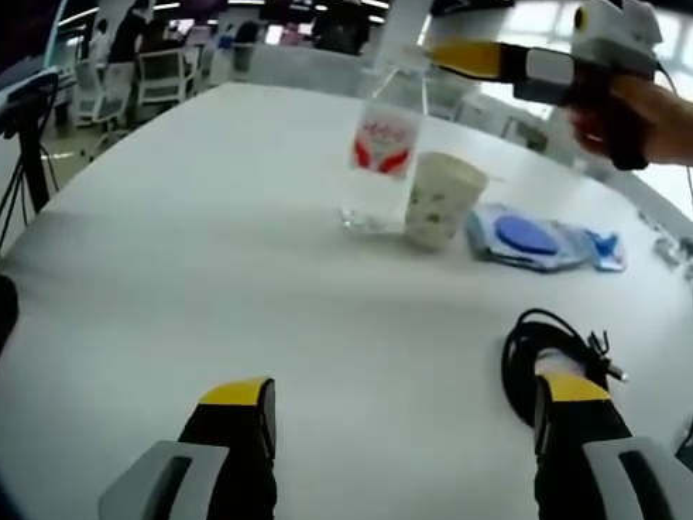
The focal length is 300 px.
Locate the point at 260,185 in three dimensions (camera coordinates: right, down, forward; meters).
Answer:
(-0.098, -0.081, 0.320)

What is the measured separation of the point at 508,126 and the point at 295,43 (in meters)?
2.505

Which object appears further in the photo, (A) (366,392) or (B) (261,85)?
(B) (261,85)

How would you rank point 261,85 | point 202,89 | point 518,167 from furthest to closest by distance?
1. point 202,89
2. point 261,85
3. point 518,167

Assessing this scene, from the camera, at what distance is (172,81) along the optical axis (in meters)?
1.957

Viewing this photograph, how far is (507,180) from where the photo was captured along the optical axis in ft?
1.857

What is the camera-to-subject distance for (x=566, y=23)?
6.259 feet

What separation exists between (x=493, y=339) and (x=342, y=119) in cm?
59.5

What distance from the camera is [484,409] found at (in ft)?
0.513

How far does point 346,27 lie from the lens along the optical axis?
79.53 inches

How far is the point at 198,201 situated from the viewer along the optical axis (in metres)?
0.274

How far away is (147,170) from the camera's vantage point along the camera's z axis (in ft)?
1.009

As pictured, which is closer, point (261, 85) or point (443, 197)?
point (443, 197)

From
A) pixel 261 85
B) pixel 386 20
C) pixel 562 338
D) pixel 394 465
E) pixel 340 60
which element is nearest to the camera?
pixel 394 465

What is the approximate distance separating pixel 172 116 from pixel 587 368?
747 mm

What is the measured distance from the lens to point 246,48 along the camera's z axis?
2.022m

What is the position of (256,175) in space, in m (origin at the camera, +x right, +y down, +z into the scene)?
(-0.111, -0.099, 0.339)

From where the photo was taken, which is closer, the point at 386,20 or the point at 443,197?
the point at 443,197

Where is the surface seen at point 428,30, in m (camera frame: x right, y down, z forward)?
(1.416, -4.572, 4.510)

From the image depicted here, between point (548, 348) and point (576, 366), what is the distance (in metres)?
0.036

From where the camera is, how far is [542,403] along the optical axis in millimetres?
82

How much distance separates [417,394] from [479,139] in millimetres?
963

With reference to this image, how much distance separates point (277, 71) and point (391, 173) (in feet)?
3.200
